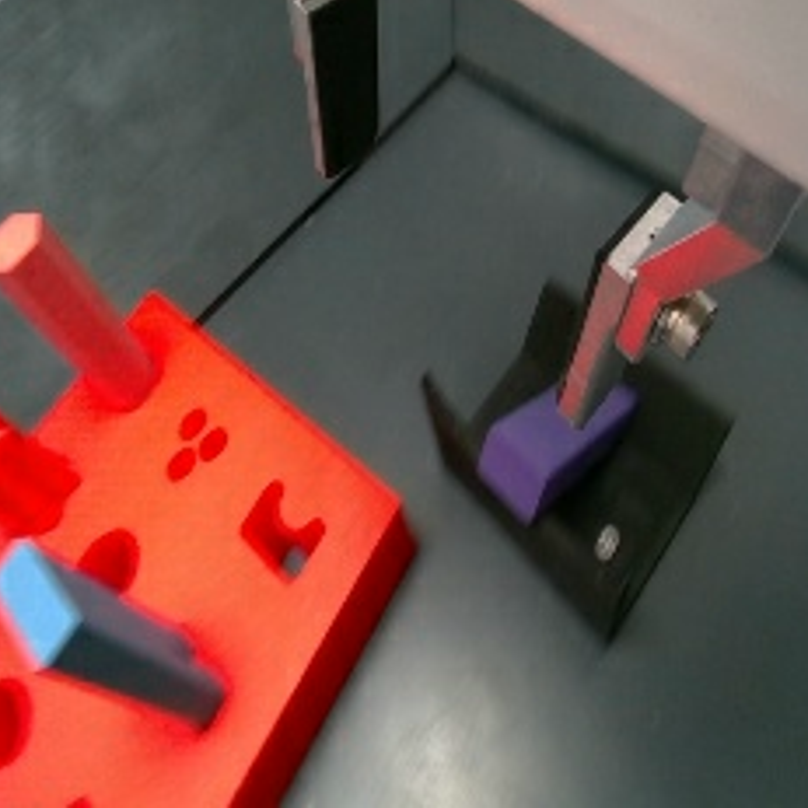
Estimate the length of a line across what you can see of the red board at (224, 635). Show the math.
Physical span ≈ 18.4 cm
Edge pixels: (42, 536), (334, 696)
Span in the image = √((334 - 42)² + (696 - 536)²) = 333 px
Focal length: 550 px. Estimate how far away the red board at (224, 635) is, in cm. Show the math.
Depth = focal length × physical span / span in the image = 550 × 18.4 / 333 = 30.4 cm
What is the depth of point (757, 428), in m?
0.313
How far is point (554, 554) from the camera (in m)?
0.261
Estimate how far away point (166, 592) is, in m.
0.285
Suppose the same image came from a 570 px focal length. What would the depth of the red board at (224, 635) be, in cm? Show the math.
Depth = focal length × physical span / span in the image = 570 × 18.4 / 333 = 31.5 cm
